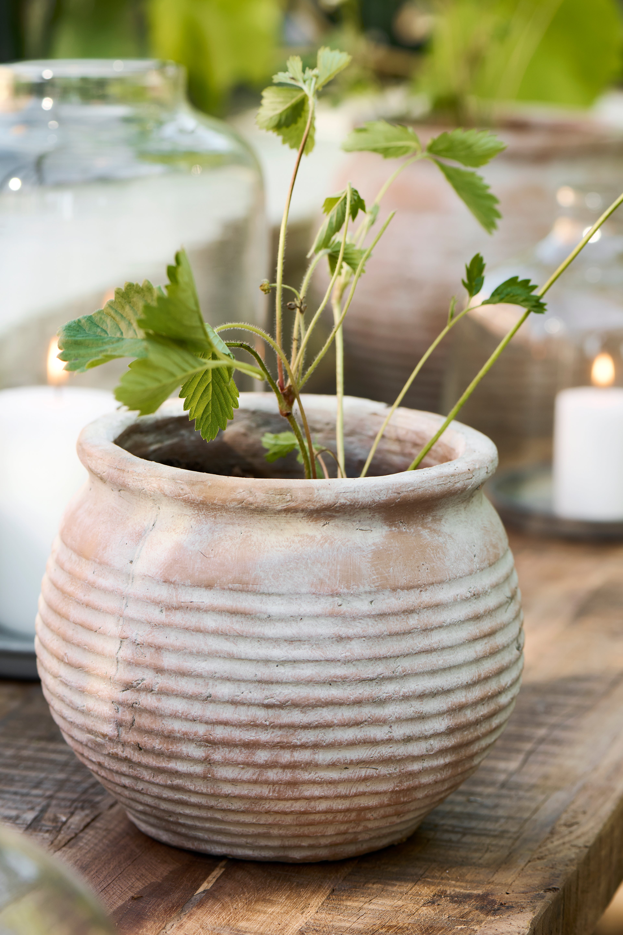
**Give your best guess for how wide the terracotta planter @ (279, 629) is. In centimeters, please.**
about 18.7 centimeters

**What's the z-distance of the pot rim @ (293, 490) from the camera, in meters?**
about 0.660 meters

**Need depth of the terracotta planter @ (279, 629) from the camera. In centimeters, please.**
about 65.7 centimeters

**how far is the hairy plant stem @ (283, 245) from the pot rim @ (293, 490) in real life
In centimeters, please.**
about 10.4 centimeters

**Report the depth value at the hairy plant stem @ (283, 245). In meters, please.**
about 0.695 meters

